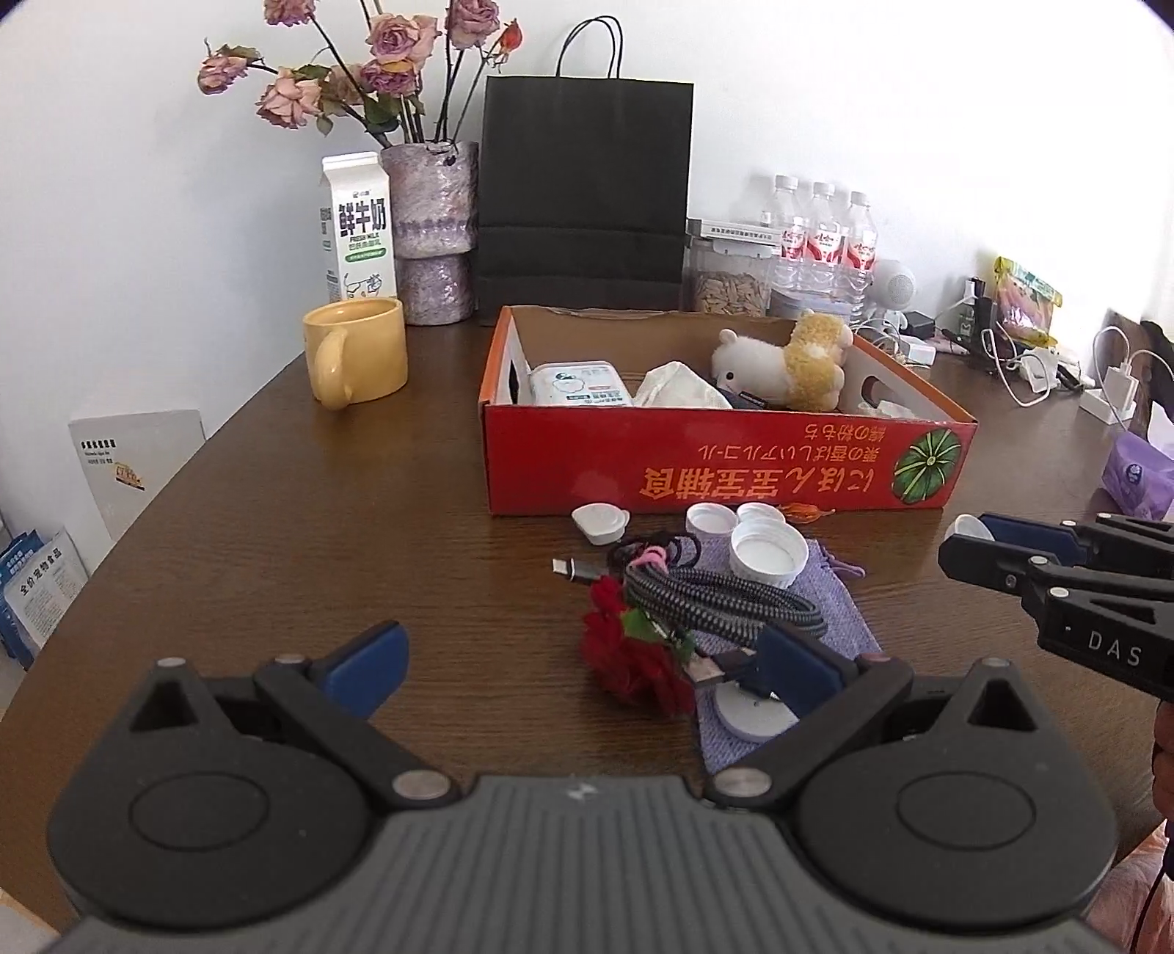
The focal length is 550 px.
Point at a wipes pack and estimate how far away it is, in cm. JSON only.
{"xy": [580, 382], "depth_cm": 35.6}
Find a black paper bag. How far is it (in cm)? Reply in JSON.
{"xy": [588, 191], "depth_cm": 59.0}
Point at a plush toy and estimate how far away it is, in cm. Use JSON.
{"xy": [786, 360], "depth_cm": 44.2}
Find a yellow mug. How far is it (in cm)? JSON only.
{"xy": [356, 353], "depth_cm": 42.9}
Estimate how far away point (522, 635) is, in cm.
24.1
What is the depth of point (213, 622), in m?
0.230
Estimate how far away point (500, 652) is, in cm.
23.3
